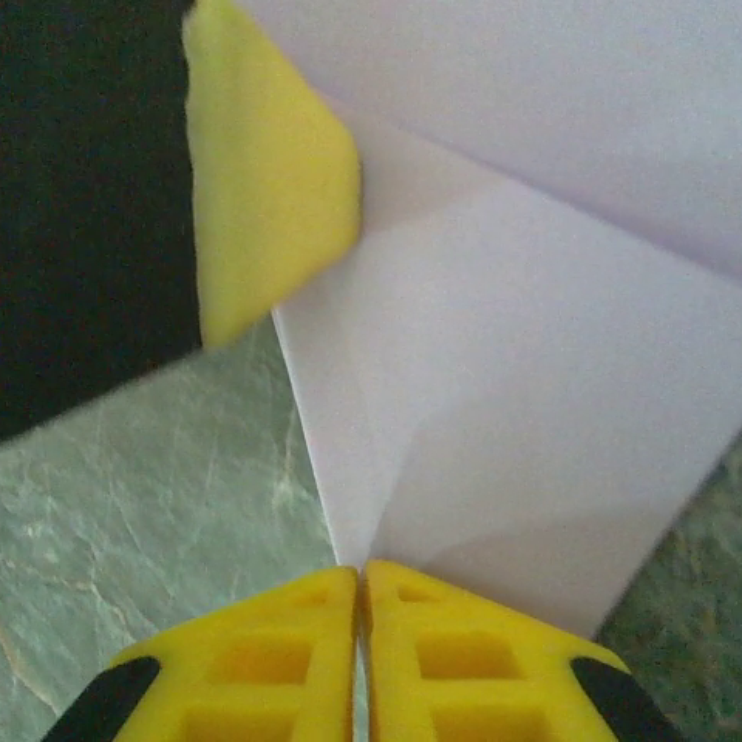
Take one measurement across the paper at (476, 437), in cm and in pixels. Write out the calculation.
Real size ≈ 5.4 cm
Opposite edges: (419, 566), (578, 212)
Size in the image = √((578 − 419)² + (566 − 212)²) = 388 px
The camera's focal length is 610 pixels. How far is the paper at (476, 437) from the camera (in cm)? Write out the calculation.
Distance = focal length × real size ÷ size in the image = 610 × 5.4 ÷ 388 = 8.5 cm
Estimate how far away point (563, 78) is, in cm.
7.5
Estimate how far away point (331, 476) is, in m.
0.096
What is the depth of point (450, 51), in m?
0.083
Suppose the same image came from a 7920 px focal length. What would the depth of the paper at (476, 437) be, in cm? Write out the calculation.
Distance = focal length × real size ÷ size in the image = 7920 × 5.4 ÷ 388 = 110.2 cm
